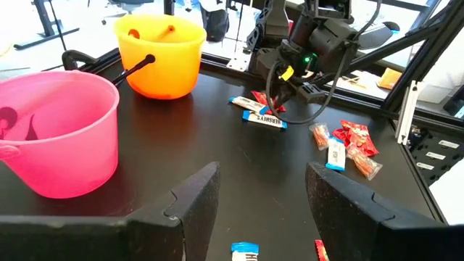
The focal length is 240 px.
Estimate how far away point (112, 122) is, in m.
0.285
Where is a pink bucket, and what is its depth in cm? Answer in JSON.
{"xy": [59, 104], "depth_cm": 33.6}
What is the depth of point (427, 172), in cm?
65.9
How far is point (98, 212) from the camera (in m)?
0.297
